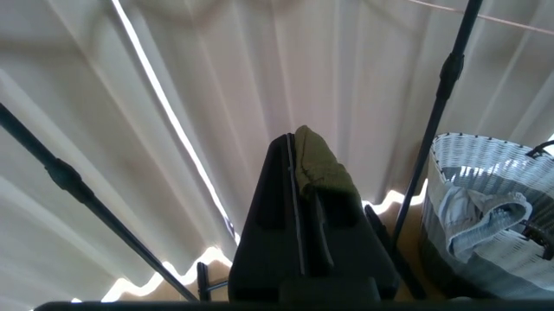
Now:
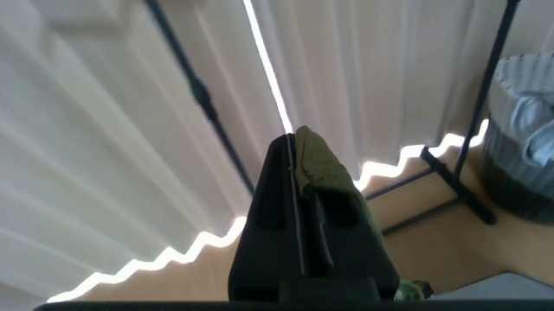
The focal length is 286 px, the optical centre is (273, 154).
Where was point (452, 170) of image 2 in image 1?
[390, 234]
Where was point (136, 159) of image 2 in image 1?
[27, 207]
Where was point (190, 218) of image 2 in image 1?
[105, 263]
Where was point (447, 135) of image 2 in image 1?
[390, 192]
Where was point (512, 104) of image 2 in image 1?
[443, 191]
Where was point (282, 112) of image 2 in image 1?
[202, 172]
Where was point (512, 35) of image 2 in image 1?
[455, 112]
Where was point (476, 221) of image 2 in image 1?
[406, 294]
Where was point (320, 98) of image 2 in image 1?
[250, 158]
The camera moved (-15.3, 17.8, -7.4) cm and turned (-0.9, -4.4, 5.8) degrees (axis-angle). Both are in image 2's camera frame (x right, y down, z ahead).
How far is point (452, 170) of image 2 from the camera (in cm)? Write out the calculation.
Match in image 1: (390, 234)
Lens distortion: small
With the camera's turn undone = (390, 234) rotated by (0.9, 4.4, -5.8) degrees = (424, 218)
Shift in y = 218 - 170 = 48 px
Pixels from centre = 218 - 154 = 64 px
Depth = (focal length · move down - pixels from centre · move ahead) / shift = (286 · 17.8 - 64 · (-7.4)) / 48 = (5090.8 - (-473.6)) / 48 = 5564.4 / 48 = 115.9 cm
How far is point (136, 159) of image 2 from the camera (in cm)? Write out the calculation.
Match in image 1: (27, 207)
Lens distortion: small
With the camera's turn undone = (27, 207) rotated by (0.9, 4.4, -5.8) degrees = (69, 221)
Shift in x = 69 - 136 = -67 px
Pixels from centre = 69 - 273 = -204 px
Depth = (focal length · move right - pixels from centre · move ahead) / shift = (286 · (-15.3) - (-204) · (-7.4)) / (-67) = (-4375.8 - 1509.6) / (-67) = -5885.4 / (-67) = 87.8 cm
